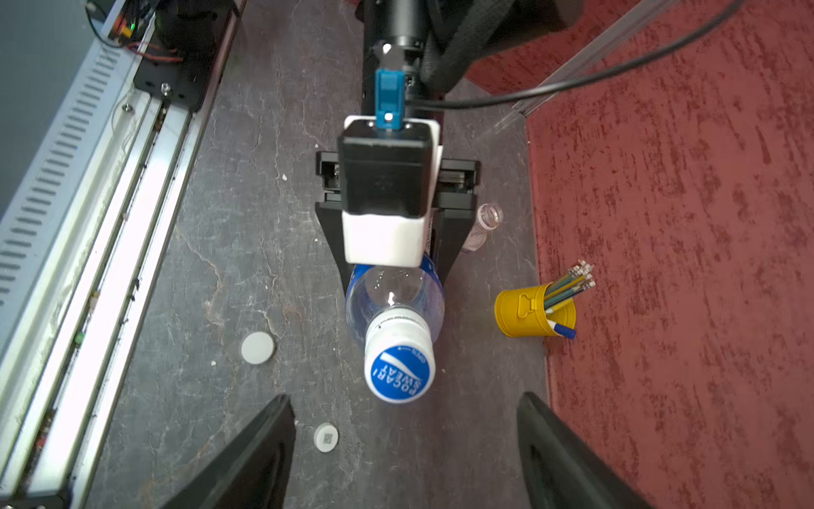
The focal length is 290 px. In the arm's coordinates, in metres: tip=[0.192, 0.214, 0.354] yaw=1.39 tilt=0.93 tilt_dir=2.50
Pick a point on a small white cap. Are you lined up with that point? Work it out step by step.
Small white cap: pixel (400, 359)
Going straight down, the gripper lands at: (268, 370)
Error right in the image ≈ 0.007 m
Error up in the image ≈ 0.016 m
Image right, in the arm's axes = (cos(yaw), sin(yaw)) = (cos(1.39), sin(1.39)) = (0.180, 0.984)
Image up, in the arm's axes = (-sin(yaw), cos(yaw)) = (-0.984, 0.180)
Move = error right * image right + error up * image up = 0.007 * (0.180, 0.984) + 0.016 * (-0.984, 0.180) = (-0.014, 0.010) m
Target = tip + move = (0.192, 0.214) + (-0.014, 0.010) = (0.178, 0.224) m
Distance to move = sqrt((-0.014)^2 + 0.010^2) = 0.017 m
Lined up (within 0.02 m)? 0.017 < 0.02, so yes
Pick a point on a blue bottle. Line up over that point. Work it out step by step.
Blue bottle: pixel (394, 304)
Going straight down, the gripper lands at: (268, 370)
Error right in the image ≈ 0.015 m
Error up in the image ≈ 0.039 m
Image right, in the arm's axes = (cos(yaw), sin(yaw)) = (cos(1.39), sin(1.39)) = (0.180, 0.984)
Image up, in the arm's axes = (-sin(yaw), cos(yaw)) = (-0.984, 0.180)
Move = error right * image right + error up * image up = 0.015 * (0.180, 0.984) + 0.039 * (-0.984, 0.180) = (-0.036, 0.022) m
Target = tip + move = (0.192, 0.214) + (-0.036, 0.022) = (0.156, 0.236) m
Distance to move = sqrt((-0.036)^2 + 0.022^2) = 0.042 m
Lined up before moving (within 0.02 m)? 0.042 >= 0.02, so no
